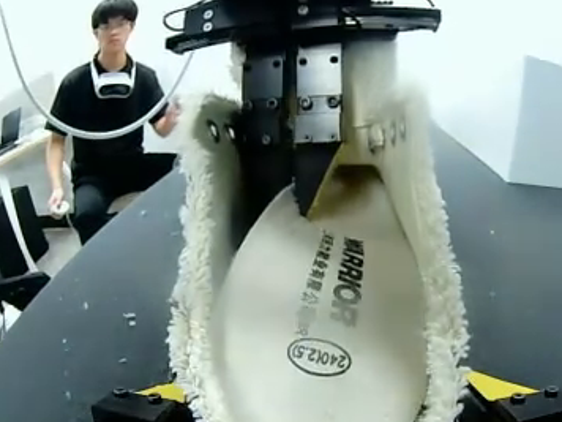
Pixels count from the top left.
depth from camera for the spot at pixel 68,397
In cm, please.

11.4 cm

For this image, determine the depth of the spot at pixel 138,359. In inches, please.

5.3 in

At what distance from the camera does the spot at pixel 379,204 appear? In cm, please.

14.4 cm

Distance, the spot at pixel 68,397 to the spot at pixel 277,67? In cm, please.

18.3 cm

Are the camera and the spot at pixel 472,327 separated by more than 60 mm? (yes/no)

Yes

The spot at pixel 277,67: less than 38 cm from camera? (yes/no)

Yes

